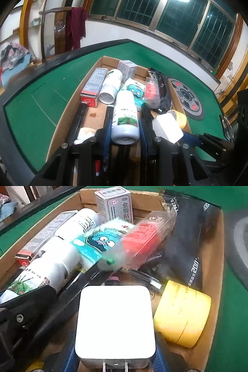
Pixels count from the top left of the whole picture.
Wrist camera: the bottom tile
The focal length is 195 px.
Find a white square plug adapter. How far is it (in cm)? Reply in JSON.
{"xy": [114, 325], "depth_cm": 11.2}
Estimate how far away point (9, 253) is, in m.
0.19
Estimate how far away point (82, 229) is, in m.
0.20
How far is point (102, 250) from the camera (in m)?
0.18
